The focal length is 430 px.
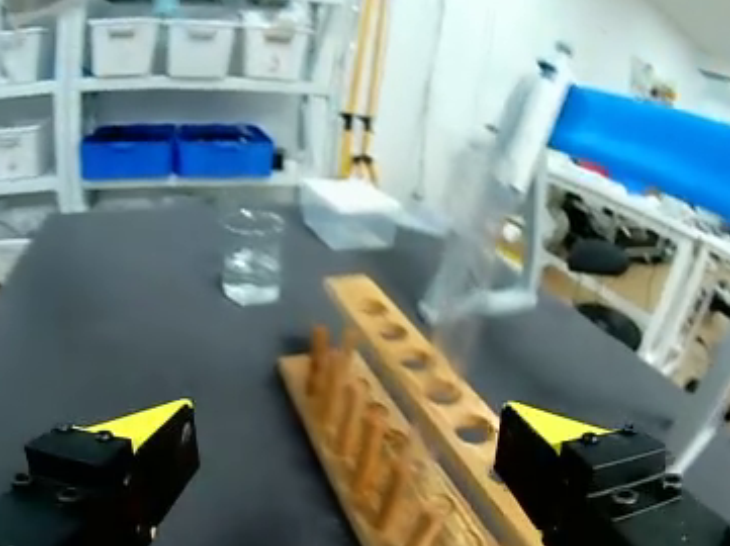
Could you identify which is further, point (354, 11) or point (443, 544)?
point (354, 11)

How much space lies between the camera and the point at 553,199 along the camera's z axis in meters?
3.162

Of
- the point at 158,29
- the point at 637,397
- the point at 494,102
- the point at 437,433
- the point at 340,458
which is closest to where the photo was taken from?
the point at 437,433

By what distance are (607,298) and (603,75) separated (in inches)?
91.84

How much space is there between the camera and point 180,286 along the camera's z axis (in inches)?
17.55

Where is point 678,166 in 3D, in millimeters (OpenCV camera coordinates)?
(228, -74, 241)

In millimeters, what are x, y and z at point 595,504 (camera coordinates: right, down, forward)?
(41, 41, 59)

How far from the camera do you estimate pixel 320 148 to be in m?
2.244

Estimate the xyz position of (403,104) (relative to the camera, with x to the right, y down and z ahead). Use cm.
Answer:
(24.3, -104.3, 249.5)

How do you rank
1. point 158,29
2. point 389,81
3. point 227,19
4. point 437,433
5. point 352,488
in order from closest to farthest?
point 437,433 < point 352,488 < point 158,29 < point 227,19 < point 389,81

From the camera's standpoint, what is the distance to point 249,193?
2258mm

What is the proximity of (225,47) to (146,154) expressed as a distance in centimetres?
53.3

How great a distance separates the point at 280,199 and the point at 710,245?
85.08 inches

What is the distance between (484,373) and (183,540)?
292 millimetres

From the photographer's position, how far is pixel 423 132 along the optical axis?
8.658 feet

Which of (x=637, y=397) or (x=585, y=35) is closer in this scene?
(x=637, y=397)

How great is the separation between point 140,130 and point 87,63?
536 mm

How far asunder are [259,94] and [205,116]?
1.059 feet

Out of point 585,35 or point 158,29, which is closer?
point 158,29

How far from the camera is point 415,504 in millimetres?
228

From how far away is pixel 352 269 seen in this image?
54.7 centimetres

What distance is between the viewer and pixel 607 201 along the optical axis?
1.661 metres

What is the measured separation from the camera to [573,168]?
198.2 cm
